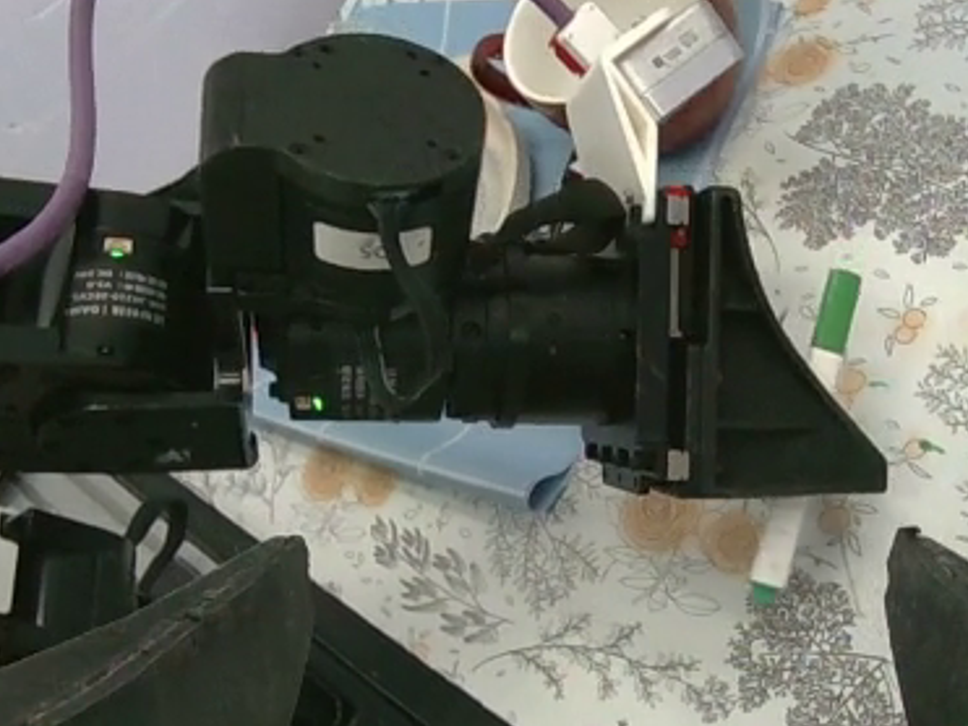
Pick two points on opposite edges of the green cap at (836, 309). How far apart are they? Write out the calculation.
Physical span ≈ 3.3 cm
Endpoints: (826, 348), (847, 270)
Apparent span = √((847 − 826)² + (348 − 270)²) = 81 px
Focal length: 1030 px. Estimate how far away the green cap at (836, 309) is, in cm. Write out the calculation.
Depth = focal length × physical span ÷ apparent span = 1030 × 3.3 ÷ 81 = 42.0 cm
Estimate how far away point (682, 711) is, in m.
0.41
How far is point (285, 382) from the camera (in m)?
0.30
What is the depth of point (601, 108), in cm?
33.0
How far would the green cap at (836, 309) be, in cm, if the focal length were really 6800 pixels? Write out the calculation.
Depth = focal length × physical span ÷ apparent span = 6800 × 3.3 ÷ 81 = 277.0 cm
